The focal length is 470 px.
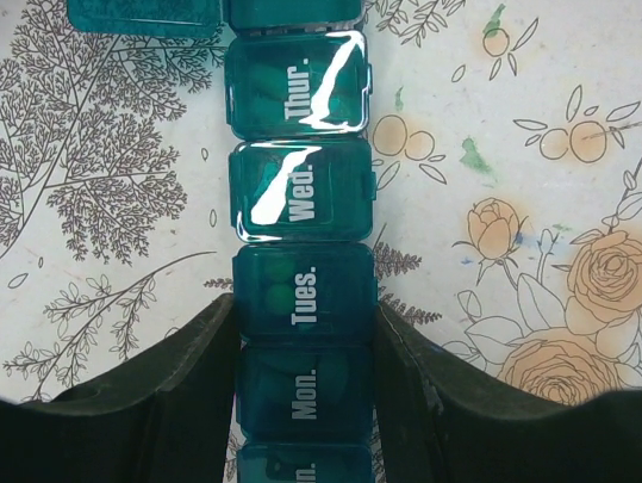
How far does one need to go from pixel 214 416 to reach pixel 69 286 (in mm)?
87

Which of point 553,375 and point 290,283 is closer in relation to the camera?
point 290,283

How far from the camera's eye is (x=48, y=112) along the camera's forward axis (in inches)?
6.21

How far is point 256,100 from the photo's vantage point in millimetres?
128

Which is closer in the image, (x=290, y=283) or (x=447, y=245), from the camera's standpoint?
(x=290, y=283)

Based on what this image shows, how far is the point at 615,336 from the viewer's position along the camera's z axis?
148 mm

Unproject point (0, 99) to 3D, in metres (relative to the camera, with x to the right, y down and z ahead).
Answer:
(-0.111, -0.049, 0.159)

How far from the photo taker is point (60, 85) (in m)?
0.157

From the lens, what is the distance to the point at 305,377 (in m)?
0.131

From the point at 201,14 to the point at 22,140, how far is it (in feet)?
0.268

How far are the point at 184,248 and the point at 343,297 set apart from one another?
2.38 inches

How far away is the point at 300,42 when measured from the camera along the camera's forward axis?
0.126 meters

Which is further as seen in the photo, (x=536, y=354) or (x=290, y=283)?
(x=536, y=354)

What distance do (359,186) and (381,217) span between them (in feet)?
0.086

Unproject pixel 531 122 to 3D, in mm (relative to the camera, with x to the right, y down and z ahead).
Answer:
(65, -37, 147)

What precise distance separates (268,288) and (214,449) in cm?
4.3

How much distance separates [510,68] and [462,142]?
2.7 cm

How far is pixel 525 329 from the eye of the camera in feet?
0.491

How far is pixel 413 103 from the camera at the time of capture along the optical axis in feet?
0.489

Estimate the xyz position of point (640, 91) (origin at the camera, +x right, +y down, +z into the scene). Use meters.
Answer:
(0.097, -0.046, 0.144)

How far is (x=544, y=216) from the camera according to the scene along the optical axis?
0.148 meters
